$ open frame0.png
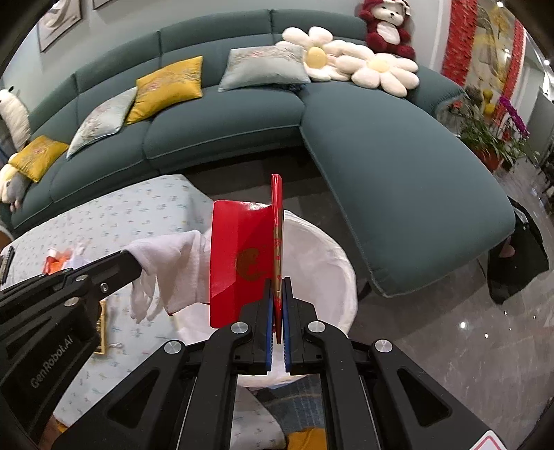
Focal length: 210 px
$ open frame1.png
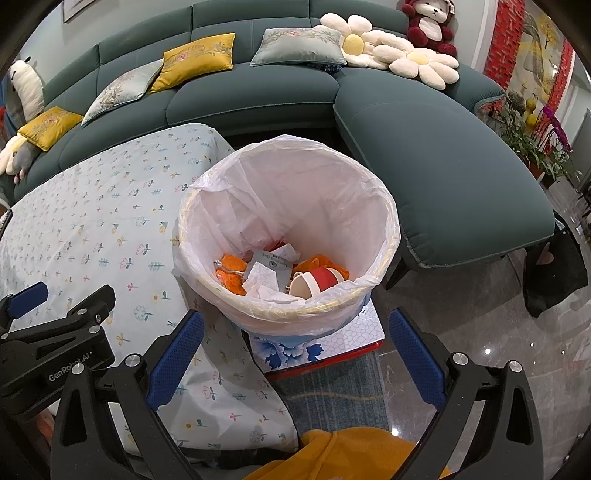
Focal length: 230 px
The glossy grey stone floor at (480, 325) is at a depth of twenty-four inches.
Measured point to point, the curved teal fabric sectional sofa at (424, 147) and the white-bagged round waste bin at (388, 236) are sixteen inches apart.
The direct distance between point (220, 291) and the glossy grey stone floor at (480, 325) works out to thirty-six inches.
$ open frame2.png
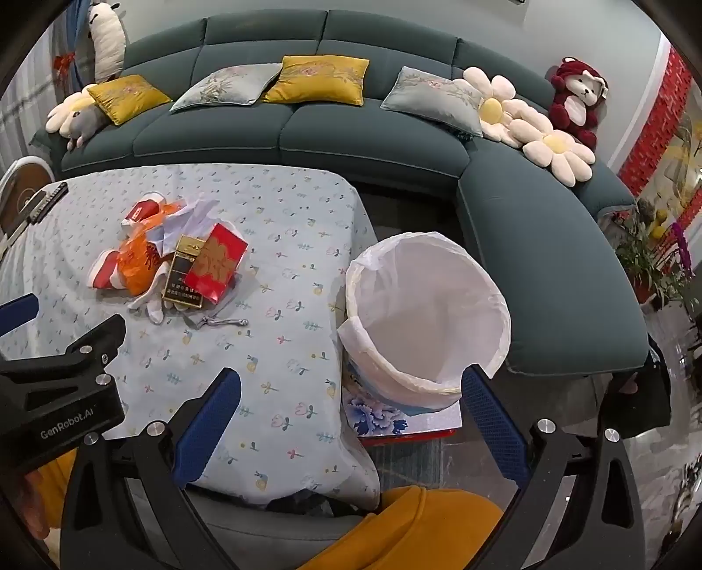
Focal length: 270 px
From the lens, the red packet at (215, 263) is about twelve inches away.
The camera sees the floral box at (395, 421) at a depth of twenty inches.
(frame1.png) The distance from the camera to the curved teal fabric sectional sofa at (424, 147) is eighteen inches.
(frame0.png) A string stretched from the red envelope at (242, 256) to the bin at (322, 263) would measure nine inches.
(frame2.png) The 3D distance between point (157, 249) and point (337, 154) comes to twenty-nine inches.
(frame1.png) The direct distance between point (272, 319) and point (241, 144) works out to forty-three inches.
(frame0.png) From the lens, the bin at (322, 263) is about thirteen inches away.
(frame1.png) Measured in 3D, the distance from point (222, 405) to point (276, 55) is forty-six inches.
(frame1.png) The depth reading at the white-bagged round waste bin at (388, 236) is nine inches.
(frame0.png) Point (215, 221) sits six inches from the camera.
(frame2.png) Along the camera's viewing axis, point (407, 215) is forty-seven inches out.
